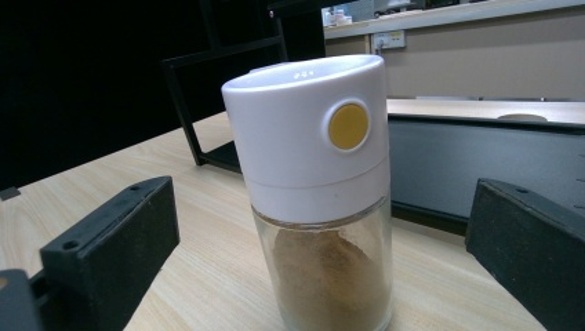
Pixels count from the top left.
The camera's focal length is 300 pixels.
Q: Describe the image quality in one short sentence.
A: The image is fairly clear but slightly soft and grainy, with a very dark area at the upper left.
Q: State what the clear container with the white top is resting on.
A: A light wooden table
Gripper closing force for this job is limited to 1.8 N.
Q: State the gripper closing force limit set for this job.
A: 1.8 N
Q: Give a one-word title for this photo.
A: Dispenser
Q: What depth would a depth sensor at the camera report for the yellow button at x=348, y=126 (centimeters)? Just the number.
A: 10.3
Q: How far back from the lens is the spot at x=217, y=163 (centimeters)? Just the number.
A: 41.2
